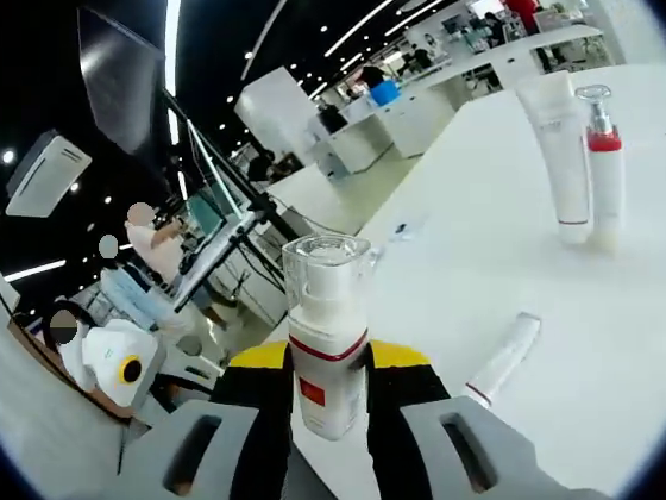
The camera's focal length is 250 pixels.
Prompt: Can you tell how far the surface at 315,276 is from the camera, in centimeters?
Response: roughly 8.0 cm

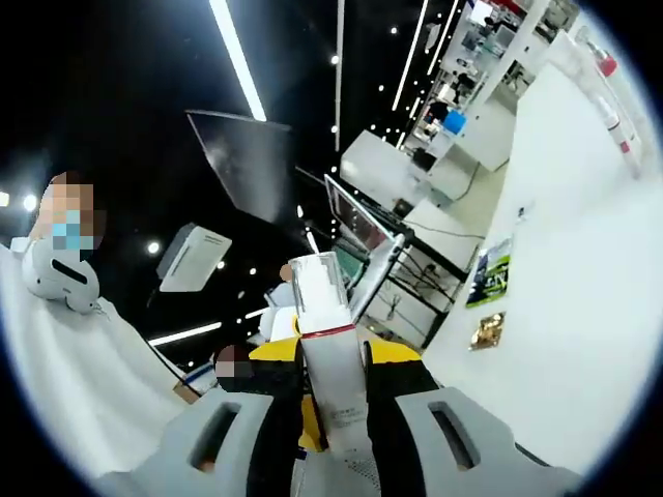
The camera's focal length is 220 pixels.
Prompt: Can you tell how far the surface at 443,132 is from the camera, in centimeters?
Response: roughly 262.7 cm

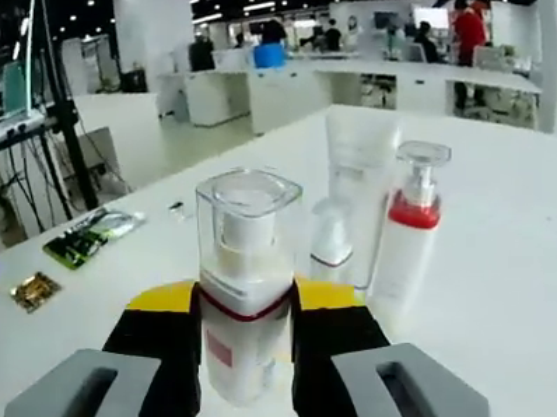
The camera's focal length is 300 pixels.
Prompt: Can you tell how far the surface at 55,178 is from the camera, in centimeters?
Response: roughly 124.6 cm

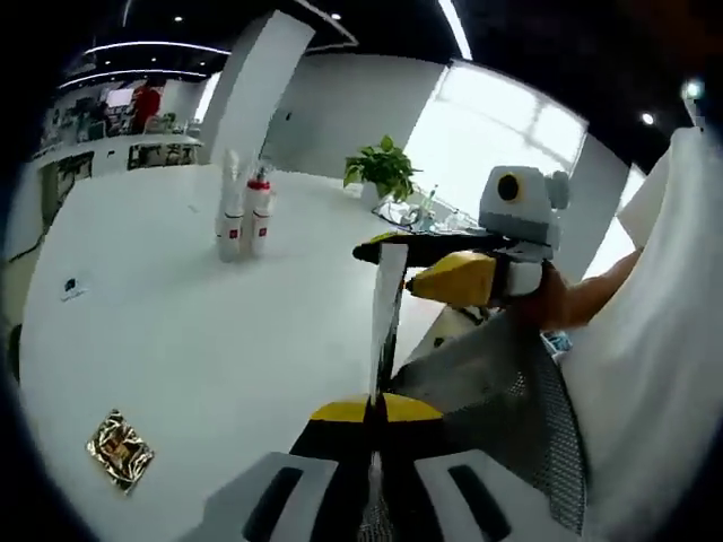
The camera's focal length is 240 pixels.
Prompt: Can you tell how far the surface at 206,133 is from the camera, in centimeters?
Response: roughly 180.5 cm

